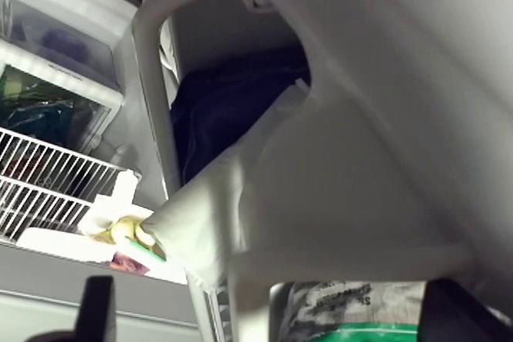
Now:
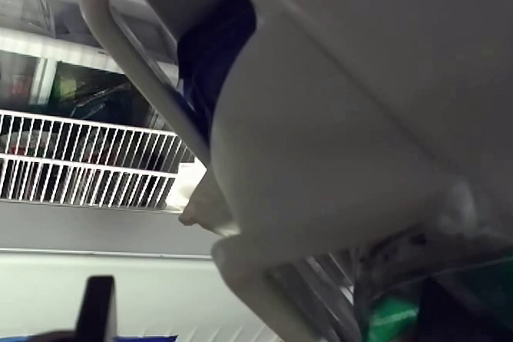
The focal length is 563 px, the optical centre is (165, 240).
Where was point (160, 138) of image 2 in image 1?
[86, 165]
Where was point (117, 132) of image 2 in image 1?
[46, 150]
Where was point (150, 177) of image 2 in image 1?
[67, 201]
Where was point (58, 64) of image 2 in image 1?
[7, 67]
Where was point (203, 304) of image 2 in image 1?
out of view
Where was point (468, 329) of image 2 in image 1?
on the gripper
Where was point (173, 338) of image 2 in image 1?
out of view
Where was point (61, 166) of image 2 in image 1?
out of view
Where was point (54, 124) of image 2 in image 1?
out of view
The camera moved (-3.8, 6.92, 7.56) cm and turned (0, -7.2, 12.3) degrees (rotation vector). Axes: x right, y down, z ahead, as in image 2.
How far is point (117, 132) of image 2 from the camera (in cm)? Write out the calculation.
In image 1: (46, 150)
Lens distortion: small
Corrected for the turn = (46, 150) rotated by (0, 7.2, -12.3) degrees = (102, 171)
Parallax in y = 171 − 132 = 39 px
Pixels from centre = 171 − 240 = -69 px
Depth = (focal length × move down − pixels from centre × move ahead) ÷ parallax = (563 × 6.92 − (-69) × 7.56) ÷ 39 = (3895.96 − (-521.64)) ÷ 39 = 4417.6 ÷ 39 = 113.3 cm
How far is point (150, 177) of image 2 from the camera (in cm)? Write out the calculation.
In image 1: (67, 201)
Lens distortion: small
Corrected for the turn = (67, 201) rotated by (0, 7.2, -12.3) degrees = (132, 216)
Parallax in y = 216 − 177 = 39 px
Pixels from centre = 216 − 240 = -24 px
Depth = (focal length × move down − pixels from centre × move ahead) ÷ parallax = (563 × 6.92 − (-24) × 7.56) ÷ 39 = (3895.96 − (-181.44)) ÷ 39 = 4077.4 ÷ 39 = 104.5 cm
